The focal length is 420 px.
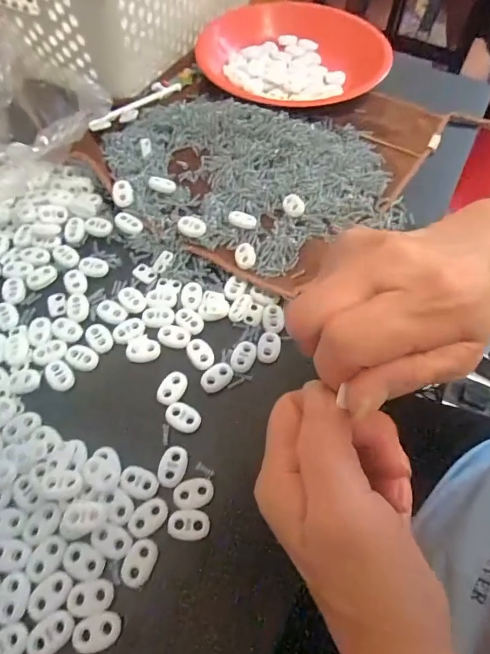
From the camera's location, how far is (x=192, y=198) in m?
0.357

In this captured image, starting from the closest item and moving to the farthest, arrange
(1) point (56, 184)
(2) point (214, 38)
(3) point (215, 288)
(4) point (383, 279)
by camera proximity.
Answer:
(4) point (383, 279) < (3) point (215, 288) < (1) point (56, 184) < (2) point (214, 38)

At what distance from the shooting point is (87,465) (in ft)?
0.780

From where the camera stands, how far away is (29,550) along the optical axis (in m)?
0.222

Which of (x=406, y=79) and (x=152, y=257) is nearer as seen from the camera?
(x=152, y=257)

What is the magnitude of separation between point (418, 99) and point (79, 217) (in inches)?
42.85

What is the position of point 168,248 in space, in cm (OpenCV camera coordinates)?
(-6.1, -6.2, 33.0)

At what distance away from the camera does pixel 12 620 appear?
20.6 centimetres

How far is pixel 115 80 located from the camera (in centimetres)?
42.6

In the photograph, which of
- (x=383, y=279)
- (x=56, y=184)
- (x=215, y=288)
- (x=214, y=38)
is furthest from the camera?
(x=214, y=38)

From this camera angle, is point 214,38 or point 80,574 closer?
point 80,574

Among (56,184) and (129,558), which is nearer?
(129,558)

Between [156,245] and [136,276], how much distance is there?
0.031 metres

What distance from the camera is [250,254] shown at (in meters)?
0.315

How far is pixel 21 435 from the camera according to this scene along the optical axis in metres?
0.253

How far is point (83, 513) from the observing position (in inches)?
8.84

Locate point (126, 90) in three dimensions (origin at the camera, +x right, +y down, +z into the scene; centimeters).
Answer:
(-12.5, -25.0, 44.3)

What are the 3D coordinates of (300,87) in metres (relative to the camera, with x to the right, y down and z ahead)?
(0.056, -0.243, 0.425)

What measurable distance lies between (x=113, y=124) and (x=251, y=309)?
0.795 ft

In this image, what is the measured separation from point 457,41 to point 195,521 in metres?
1.227

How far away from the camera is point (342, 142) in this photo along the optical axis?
38.8cm

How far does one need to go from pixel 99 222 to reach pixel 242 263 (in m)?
0.124

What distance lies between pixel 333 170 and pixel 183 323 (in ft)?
0.645
